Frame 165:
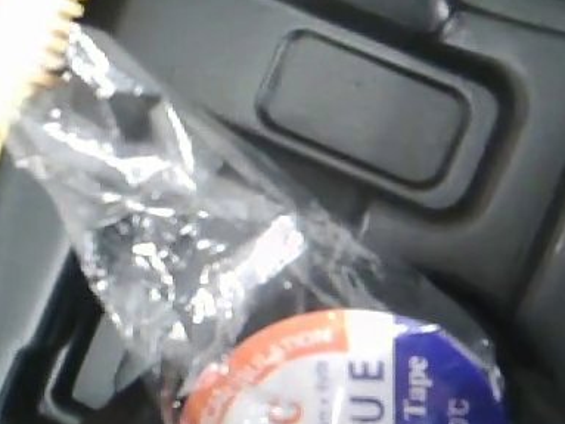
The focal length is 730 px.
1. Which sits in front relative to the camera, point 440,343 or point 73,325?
Weighing point 440,343 against point 73,325 for camera distance, the nearer is point 440,343.
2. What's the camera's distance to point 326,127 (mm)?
Point 326,127 is at a depth of 146mm.
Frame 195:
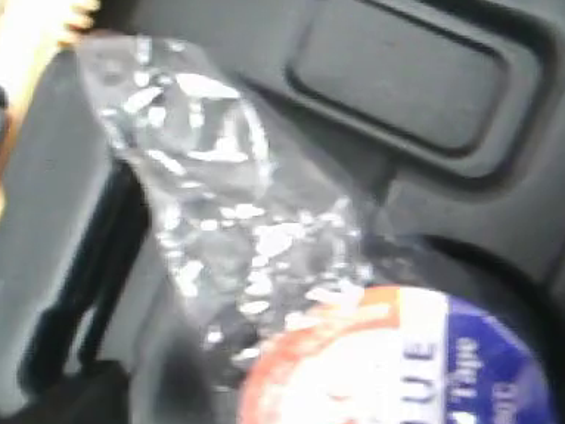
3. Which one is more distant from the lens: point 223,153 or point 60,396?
For point 223,153 versus point 60,396, the deeper object is point 223,153.
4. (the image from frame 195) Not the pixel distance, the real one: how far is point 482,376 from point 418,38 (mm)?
The distance separating point 482,376 and point 418,38 is roughly 61mm.
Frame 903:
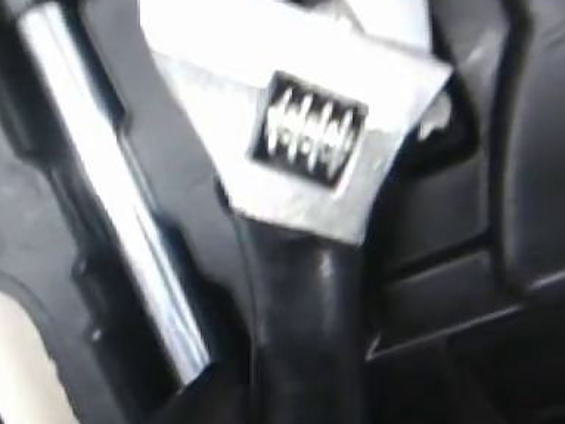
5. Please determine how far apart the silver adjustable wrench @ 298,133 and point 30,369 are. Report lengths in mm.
Straight-line distance, the silver adjustable wrench @ 298,133 to point 30,369: 81mm.
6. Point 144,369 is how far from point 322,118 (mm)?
The real-world distance between point 322,118 and point 144,369 is approximately 65mm.
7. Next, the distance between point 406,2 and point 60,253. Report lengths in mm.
Taking depth into account, point 406,2 and point 60,253 are 78mm apart.
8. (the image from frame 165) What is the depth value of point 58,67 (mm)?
The distance from the camera to point 58,67 comes out to 154mm.
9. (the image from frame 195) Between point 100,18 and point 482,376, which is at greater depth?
Of point 100,18 and point 482,376, the more distant from the viewpoint is point 100,18.
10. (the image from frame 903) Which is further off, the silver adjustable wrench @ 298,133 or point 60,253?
When the silver adjustable wrench @ 298,133 and point 60,253 are compared by camera distance, the farther is point 60,253.
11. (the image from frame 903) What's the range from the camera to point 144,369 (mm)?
From the lens, point 144,369 is about 145mm away.
